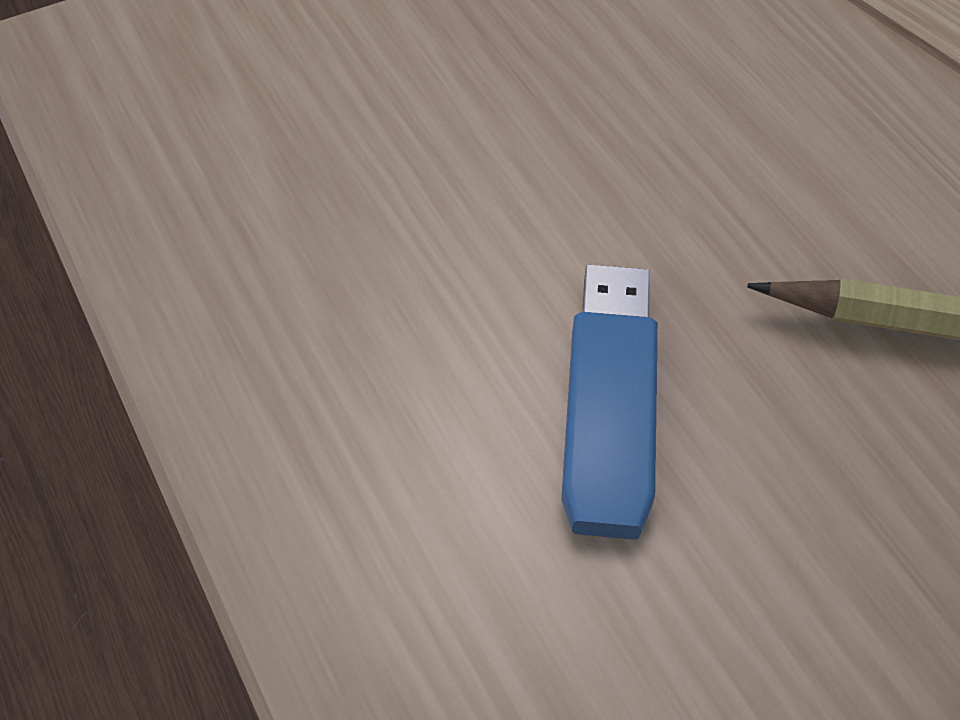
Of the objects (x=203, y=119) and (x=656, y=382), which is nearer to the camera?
(x=656, y=382)

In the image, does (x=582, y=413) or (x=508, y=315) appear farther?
(x=508, y=315)

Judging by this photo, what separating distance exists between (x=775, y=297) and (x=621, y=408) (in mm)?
39

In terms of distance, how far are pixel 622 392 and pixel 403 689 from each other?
2.45 inches

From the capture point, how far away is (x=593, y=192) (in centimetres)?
23.6

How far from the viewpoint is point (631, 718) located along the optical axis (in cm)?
17.7

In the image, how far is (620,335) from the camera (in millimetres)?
208

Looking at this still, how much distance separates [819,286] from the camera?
0.694ft

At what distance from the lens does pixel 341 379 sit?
211 mm

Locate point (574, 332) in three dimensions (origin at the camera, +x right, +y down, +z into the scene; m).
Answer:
(0.017, -0.005, 0.209)

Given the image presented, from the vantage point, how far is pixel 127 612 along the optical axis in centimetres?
86.1

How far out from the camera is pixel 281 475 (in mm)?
200

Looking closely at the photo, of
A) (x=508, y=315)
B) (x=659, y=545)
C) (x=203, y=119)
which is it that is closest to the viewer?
(x=659, y=545)

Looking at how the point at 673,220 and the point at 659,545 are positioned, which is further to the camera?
the point at 673,220

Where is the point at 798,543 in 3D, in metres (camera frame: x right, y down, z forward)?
(0.053, 0.031, 0.193)

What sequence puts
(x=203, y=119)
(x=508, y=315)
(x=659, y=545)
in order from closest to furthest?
(x=659, y=545) → (x=508, y=315) → (x=203, y=119)

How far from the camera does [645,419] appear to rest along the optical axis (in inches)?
7.80

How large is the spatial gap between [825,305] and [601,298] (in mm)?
41

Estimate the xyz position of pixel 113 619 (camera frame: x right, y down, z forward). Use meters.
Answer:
(-0.271, 0.192, 0.858)

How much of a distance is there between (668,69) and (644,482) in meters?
0.108

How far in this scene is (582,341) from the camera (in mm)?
207

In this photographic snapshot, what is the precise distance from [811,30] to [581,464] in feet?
0.427

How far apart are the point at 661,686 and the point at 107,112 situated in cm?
16.4
